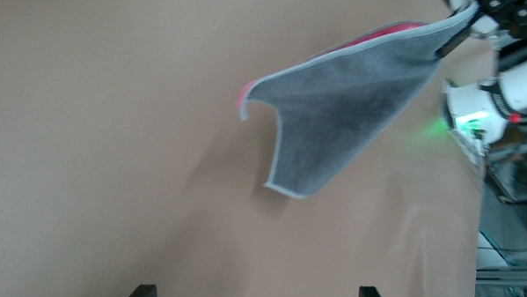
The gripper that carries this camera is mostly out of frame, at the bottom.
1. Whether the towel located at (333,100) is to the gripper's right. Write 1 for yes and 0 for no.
1
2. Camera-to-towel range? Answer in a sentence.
It's roughly 0.433 m from the lens.
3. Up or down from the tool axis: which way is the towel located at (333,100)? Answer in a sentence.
It's up.
